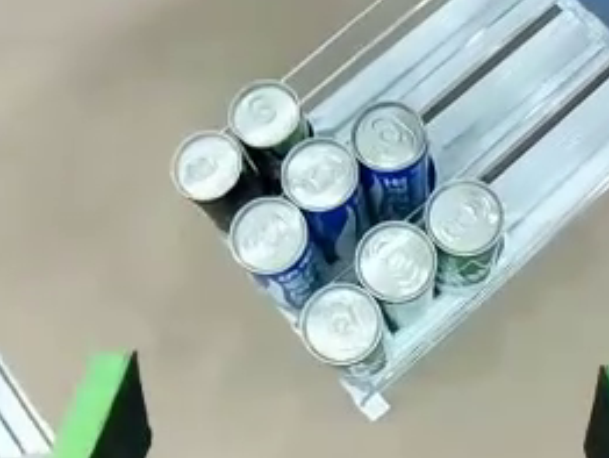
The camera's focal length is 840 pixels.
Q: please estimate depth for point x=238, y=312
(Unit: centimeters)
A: 68.3
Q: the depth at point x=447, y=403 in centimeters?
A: 63.6
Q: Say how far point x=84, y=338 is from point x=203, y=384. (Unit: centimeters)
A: 11.3
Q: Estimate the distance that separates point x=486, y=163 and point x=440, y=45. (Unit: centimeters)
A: 11.7
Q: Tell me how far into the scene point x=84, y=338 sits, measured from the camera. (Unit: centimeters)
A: 69.9
